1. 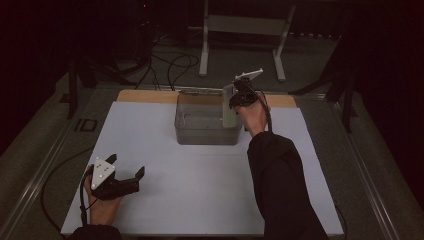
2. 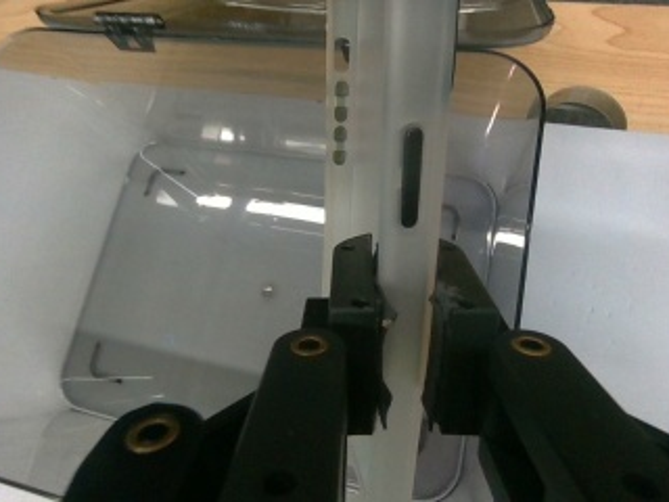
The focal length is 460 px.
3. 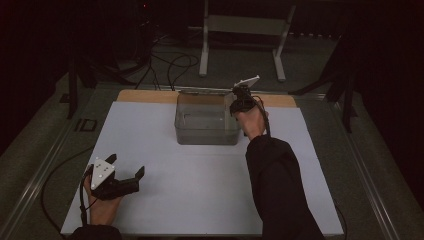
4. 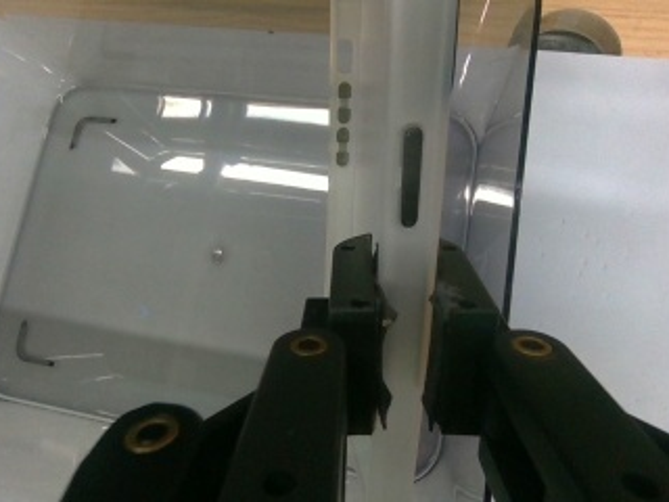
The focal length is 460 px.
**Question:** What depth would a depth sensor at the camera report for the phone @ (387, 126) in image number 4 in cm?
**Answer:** 7.2 centimeters

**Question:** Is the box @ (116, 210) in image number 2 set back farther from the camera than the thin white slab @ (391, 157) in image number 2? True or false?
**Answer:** true

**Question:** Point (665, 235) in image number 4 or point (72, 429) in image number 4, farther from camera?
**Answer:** point (72, 429) in image number 4

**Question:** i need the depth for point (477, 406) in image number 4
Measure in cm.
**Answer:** 7.7 centimeters

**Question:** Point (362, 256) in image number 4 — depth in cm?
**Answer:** 9.9 centimeters

